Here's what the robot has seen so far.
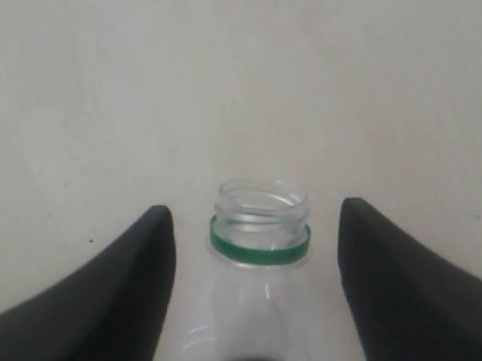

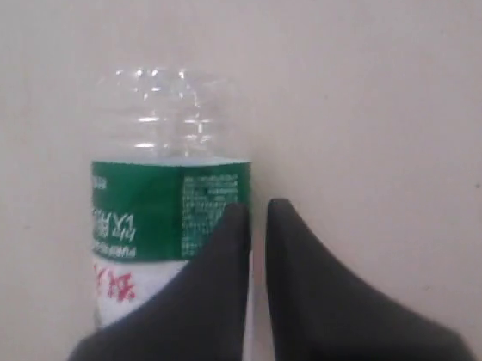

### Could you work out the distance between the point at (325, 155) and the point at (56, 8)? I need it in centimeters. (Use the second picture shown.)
15.7 centimetres

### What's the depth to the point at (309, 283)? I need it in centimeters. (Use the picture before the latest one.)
16.4 centimetres

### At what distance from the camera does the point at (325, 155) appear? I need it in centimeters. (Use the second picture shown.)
18.6 centimetres

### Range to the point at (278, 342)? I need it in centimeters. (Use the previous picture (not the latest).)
17.5 centimetres

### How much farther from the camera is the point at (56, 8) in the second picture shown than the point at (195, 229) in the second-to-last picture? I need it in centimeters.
5.1 centimetres

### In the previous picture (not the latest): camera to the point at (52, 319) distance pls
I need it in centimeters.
7.3 centimetres

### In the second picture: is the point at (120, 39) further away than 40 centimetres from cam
no

